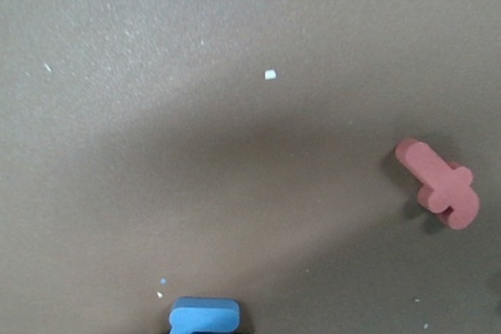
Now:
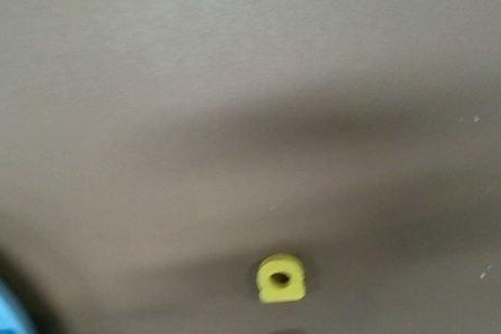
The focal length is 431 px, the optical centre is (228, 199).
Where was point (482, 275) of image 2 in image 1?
[158, 299]
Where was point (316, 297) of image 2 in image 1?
out of view
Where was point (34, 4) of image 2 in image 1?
out of view
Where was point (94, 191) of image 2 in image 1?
out of view
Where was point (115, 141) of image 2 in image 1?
out of view
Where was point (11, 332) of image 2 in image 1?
out of view
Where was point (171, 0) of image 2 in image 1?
out of view
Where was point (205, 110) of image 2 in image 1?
out of view
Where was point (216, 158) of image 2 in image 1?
out of view
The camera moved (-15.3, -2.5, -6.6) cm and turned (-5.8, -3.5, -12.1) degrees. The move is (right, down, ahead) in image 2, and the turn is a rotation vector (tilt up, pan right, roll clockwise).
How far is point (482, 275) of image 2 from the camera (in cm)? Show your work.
Same point in image 1: (158, 299)
Lens distortion: small
Corrected for the turn = (158, 299) rotated by (5.8, 3.5, 12.1) degrees = (171, 240)
Shift in x = 171 - 482 = -311 px
Pixels from centre = 171 - 228 = -57 px
Depth = (focal length * move right - pixels from centre * move ahead) / shift = (431 * (-15.3) - (-57) * (-6.6)) / (-311) = (-6594.3 - 376.2) / (-311) = -6970.5 / (-311) = 22.4 cm
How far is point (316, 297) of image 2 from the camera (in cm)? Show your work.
Same point in image 1: out of view, so can't triangulate
Estimated depth: about 23.7 cm
